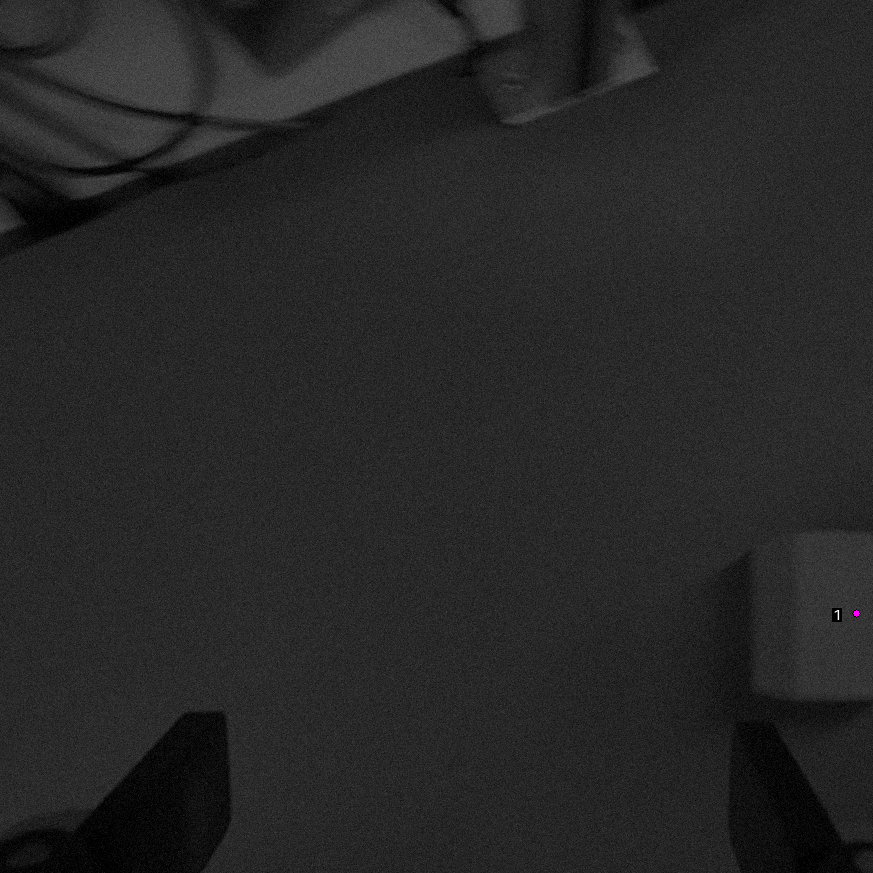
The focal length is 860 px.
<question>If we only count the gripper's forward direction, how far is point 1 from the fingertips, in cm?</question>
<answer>Around 15.0 cm.</answer>
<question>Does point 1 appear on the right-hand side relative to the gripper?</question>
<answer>Yes.</answer>
